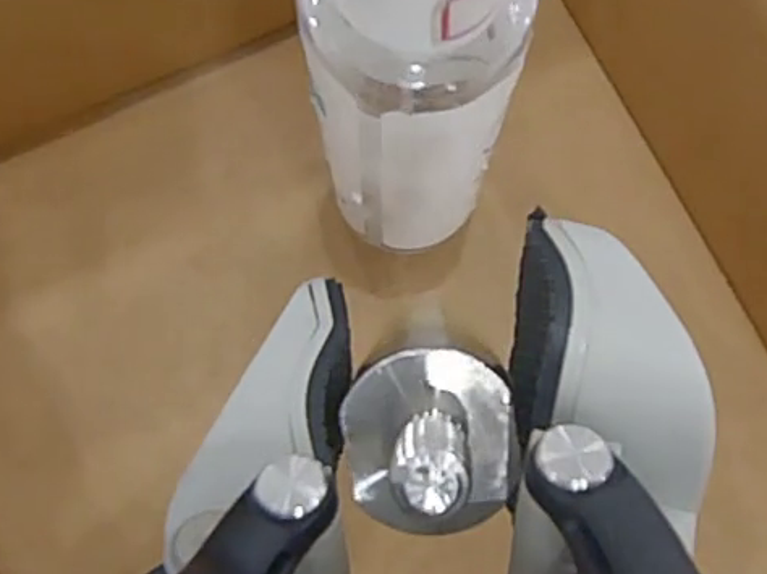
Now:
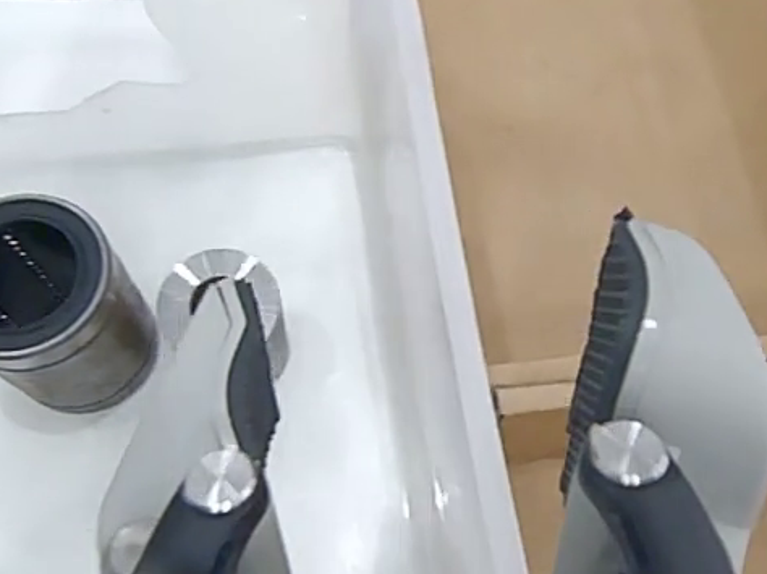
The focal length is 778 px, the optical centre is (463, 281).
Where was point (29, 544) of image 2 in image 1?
out of view
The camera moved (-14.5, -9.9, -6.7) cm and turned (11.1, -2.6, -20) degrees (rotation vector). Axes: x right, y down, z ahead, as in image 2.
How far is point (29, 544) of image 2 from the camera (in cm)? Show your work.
In image 1: out of view, so can't triangulate
Depth by eye ≈ 25.9 cm
